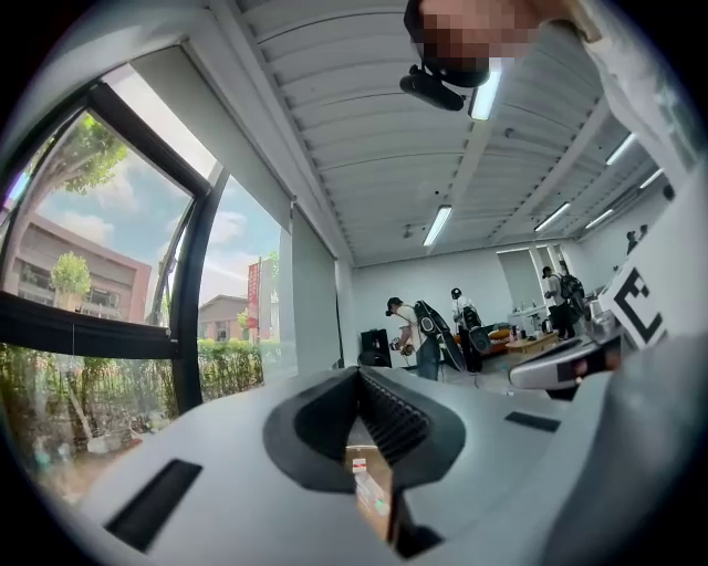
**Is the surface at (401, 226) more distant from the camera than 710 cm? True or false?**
false

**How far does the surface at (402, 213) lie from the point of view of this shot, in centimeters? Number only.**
267.7

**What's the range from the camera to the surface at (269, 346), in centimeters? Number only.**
107.3

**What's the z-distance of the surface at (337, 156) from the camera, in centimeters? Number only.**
157.0

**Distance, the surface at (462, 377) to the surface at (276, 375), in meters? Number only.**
2.835

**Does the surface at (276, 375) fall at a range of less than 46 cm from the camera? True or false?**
false

